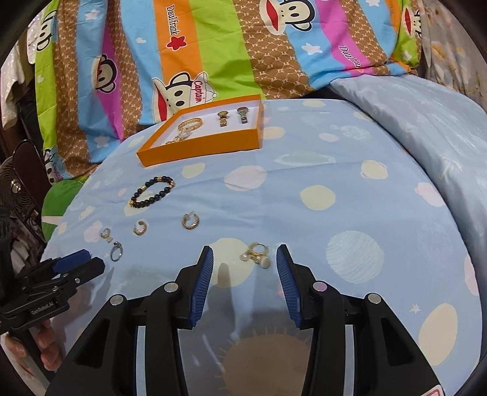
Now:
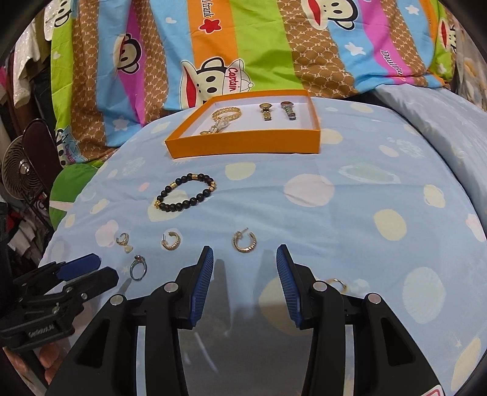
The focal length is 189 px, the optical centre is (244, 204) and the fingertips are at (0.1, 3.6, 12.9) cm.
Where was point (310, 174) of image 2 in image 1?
[249, 165]
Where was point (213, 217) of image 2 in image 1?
[171, 207]
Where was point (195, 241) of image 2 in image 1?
[157, 226]
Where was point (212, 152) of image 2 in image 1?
[175, 158]
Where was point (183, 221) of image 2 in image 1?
[149, 212]
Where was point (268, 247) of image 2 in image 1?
[207, 223]
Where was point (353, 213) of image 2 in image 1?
[281, 191]
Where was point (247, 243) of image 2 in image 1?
[192, 222]
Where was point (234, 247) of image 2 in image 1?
[183, 226]
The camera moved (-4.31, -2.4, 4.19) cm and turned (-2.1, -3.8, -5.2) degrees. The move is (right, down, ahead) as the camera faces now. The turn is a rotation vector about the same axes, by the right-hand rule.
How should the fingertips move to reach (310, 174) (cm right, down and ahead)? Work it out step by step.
In image 1: (249, 165)
Lens distortion: too large to triangulate
Depth by eye ≈ 18.7 cm
Right of the camera ≈ 6.9 cm
Down from the camera ≈ -3.2 cm
Offset = (right, down, depth) - fingertips = (6.9, -3.2, 18.7) - (0.1, 3.6, 12.9) = (6.8, -6.8, 5.8) cm
Between the fingers? no
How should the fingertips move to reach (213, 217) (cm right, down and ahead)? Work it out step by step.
In image 1: (171, 207)
Lens distortion: too large to triangulate
Depth by eye ≈ 17.4 cm
Right of the camera = (x - centre x) * depth / focal length = (213 - 244) * 17.4 / 189 = -2.9 cm
Down from the camera = (y - centre y) * depth / focal length = (217 - 204) * 17.4 / 189 = 1.2 cm
Offset = (right, down, depth) - fingertips = (-2.9, 1.2, 17.4) - (0.1, 3.6, 12.9) = (-3.0, -2.4, 4.5) cm
Between the fingers? no
